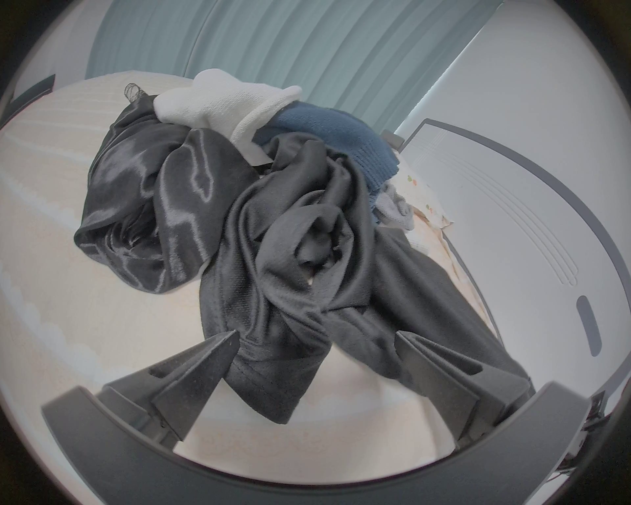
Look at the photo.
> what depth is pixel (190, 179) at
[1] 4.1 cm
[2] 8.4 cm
2
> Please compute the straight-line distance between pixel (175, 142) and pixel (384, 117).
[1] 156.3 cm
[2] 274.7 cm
1
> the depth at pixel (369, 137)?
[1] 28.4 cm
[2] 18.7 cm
2
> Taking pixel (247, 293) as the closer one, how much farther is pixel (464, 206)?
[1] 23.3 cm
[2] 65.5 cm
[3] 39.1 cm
3
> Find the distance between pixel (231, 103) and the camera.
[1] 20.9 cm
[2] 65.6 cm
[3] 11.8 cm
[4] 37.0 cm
3
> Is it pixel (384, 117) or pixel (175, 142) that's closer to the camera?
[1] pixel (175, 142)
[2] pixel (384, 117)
1
